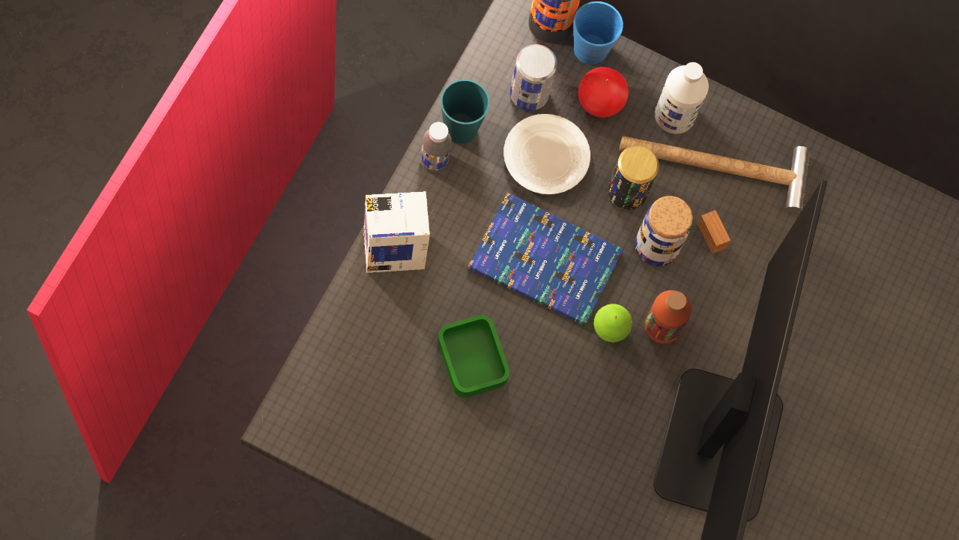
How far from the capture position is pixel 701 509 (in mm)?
3004

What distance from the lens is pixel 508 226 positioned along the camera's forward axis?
3.132 m

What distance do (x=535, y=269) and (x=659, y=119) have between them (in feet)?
1.120

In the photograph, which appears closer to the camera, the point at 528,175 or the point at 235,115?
the point at 528,175

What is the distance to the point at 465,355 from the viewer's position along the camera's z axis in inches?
120.54

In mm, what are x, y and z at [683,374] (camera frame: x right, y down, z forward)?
(325, 166, 3073)

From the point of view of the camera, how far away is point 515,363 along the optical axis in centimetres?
306.7

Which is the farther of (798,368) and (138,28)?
(138,28)

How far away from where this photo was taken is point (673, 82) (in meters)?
3.112

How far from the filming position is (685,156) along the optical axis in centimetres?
318.7

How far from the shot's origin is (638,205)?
315.7 cm

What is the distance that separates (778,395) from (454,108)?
704mm

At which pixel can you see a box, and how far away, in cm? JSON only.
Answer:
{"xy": [395, 232], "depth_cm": 296.0}

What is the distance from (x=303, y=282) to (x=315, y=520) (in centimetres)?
50.6

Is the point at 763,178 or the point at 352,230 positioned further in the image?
the point at 352,230

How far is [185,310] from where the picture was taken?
3.759m

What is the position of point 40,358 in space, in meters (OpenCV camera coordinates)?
(-0.894, 0.179, 3.928)

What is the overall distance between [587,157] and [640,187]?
14.1 centimetres

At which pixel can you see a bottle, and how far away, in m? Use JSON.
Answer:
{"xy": [682, 98], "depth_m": 3.111}
